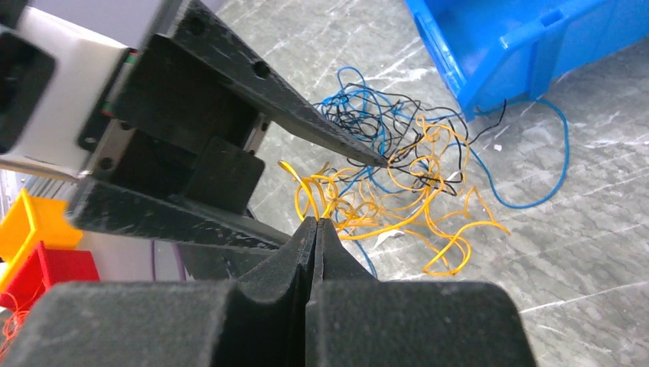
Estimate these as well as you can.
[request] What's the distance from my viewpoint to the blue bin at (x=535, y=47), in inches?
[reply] 9.0
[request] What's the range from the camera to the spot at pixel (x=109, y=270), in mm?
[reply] 554
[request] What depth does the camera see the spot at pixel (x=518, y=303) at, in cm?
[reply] 27.5
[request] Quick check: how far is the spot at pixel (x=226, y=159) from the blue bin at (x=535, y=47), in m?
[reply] 0.221
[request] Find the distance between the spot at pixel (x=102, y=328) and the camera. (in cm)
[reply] 3.0
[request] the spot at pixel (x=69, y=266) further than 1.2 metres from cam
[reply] nope
